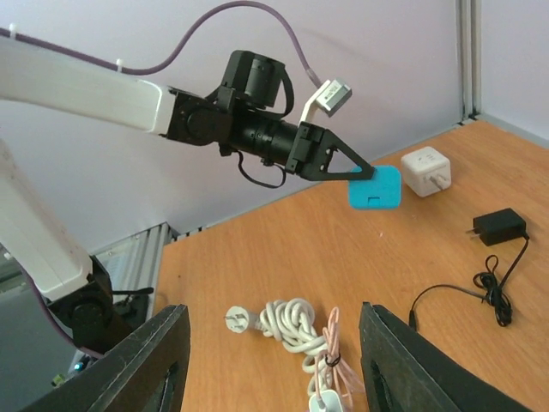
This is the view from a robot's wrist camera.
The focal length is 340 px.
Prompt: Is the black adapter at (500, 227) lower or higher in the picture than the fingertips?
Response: Higher.

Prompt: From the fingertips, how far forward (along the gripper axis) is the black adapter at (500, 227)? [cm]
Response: 30.0

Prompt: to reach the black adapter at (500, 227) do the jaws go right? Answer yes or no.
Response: Yes.

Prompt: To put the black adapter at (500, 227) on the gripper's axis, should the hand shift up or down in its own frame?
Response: down

